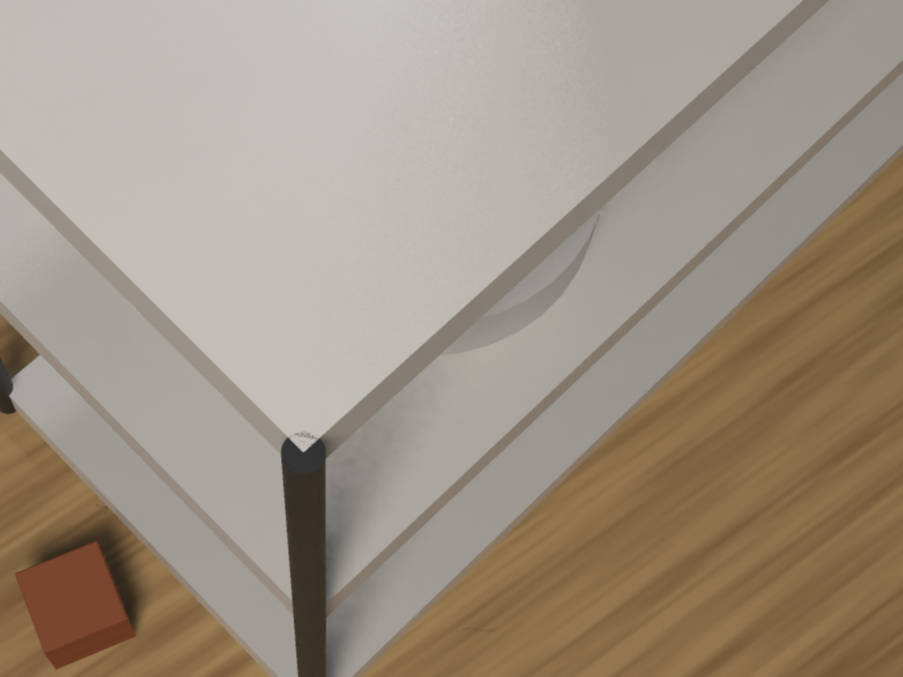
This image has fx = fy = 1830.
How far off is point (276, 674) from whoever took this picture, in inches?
About 25 in from the camera.

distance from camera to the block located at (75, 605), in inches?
Its depth is about 25 in.

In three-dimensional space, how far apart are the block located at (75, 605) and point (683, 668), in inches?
Estimated: 9 in.

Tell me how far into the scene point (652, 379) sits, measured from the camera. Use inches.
The camera is 27 in from point (652, 379).

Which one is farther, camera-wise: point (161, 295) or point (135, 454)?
Point (135, 454), it's more distant.

